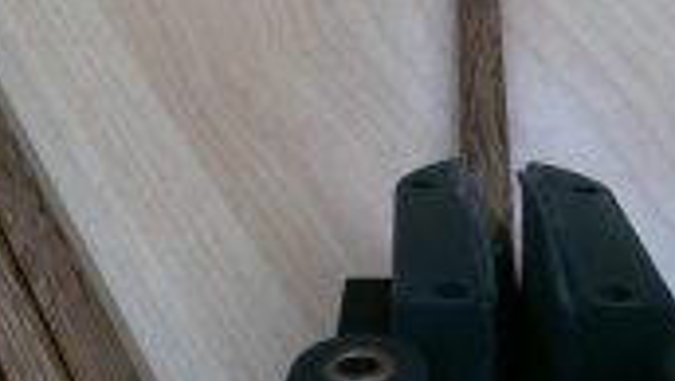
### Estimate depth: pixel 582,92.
0.129 m.

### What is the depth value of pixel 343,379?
0.069 m.

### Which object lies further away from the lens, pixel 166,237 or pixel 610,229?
Pixel 166,237.

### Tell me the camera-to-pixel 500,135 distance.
0.125 m.

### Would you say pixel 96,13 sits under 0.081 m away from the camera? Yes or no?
No.

